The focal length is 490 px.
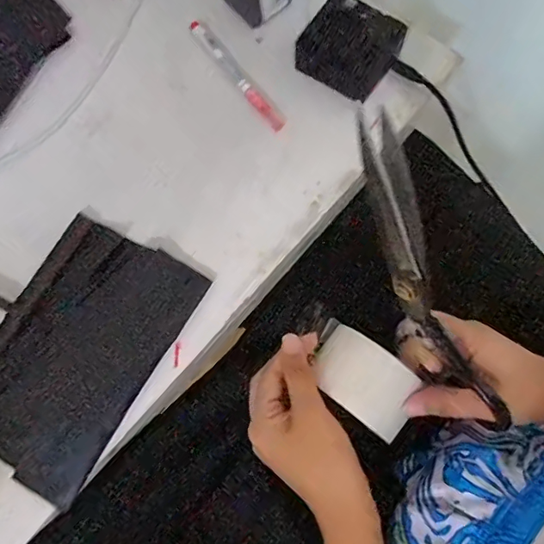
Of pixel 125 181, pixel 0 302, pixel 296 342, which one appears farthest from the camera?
pixel 125 181

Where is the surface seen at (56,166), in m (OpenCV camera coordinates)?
(-0.190, -0.093, 0.430)

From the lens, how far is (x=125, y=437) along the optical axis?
37.1 centimetres

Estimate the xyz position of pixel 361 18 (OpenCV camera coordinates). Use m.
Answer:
(0.079, -0.224, 0.430)

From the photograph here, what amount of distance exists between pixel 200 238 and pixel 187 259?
0.073 feet

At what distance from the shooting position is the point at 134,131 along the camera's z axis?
17.51 inches

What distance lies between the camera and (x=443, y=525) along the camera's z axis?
0.330 m

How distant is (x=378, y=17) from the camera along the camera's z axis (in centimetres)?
42.7

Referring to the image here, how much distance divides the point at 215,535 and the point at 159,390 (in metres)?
0.134

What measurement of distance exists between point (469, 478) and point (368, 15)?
1.256 ft

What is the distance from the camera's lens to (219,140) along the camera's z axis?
0.442m

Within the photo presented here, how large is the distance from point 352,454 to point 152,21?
0.424 m

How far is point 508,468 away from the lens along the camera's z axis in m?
0.333

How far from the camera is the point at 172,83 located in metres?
0.455

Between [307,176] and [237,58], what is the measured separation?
140mm

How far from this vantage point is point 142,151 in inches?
17.39

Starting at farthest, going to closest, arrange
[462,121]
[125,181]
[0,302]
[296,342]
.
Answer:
1. [462,121]
2. [125,181]
3. [0,302]
4. [296,342]

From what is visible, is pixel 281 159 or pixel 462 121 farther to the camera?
pixel 462 121

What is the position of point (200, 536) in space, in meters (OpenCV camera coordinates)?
(-0.058, 0.218, 0.402)

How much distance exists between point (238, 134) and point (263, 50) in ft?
0.297

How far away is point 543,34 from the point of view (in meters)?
0.544

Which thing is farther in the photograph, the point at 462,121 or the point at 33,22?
the point at 462,121
